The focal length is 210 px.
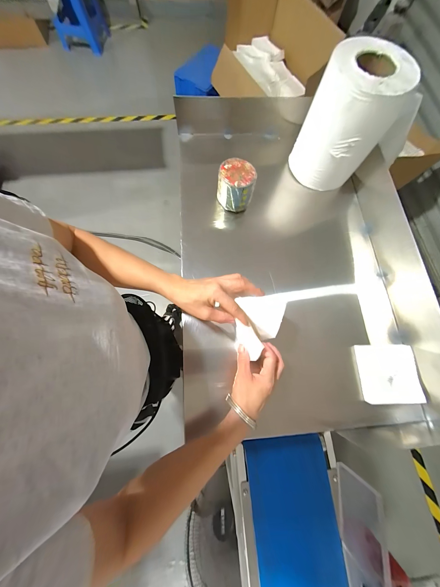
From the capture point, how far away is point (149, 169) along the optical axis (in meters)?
1.722

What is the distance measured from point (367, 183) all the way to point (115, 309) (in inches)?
28.25

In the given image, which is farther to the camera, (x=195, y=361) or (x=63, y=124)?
(x=63, y=124)

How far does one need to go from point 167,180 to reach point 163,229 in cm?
39.4

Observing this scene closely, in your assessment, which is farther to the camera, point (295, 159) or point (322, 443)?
point (295, 159)

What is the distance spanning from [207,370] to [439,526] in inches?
60.62

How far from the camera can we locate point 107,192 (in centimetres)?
165.0

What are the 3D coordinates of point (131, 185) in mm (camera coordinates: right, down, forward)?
(-706, -852, 1647)

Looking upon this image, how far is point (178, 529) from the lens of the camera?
108.6 cm

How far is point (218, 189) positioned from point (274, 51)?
6.034ft

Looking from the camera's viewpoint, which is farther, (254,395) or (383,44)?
(383,44)

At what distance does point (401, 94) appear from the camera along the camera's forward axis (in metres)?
0.385

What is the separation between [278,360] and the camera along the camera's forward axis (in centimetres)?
38.6

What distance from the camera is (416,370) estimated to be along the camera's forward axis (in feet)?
1.526

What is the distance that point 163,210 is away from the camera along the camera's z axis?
1629mm

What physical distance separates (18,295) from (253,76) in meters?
2.082

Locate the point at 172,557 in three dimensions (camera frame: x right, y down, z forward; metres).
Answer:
(-0.233, 1.295, 1.031)

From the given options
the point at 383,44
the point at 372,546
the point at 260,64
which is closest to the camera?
the point at 372,546

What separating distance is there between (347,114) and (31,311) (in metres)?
0.601

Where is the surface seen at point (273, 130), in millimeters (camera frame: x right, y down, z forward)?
(161, -498, 635)

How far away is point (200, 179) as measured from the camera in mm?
755

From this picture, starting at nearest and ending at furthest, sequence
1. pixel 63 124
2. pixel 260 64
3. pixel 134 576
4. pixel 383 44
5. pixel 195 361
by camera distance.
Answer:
pixel 383 44 → pixel 195 361 → pixel 134 576 → pixel 260 64 → pixel 63 124

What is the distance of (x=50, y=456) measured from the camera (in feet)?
0.531
